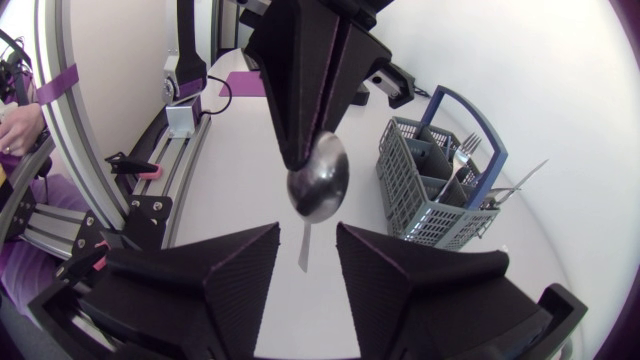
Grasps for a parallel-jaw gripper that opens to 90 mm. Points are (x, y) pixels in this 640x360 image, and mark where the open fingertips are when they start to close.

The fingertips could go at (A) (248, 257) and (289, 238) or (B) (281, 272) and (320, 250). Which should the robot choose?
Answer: B

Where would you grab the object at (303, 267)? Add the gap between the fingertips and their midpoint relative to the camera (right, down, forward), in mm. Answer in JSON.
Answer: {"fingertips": [[289, 261], [313, 261]], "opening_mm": 32, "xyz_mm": [-12, 122, 282]}

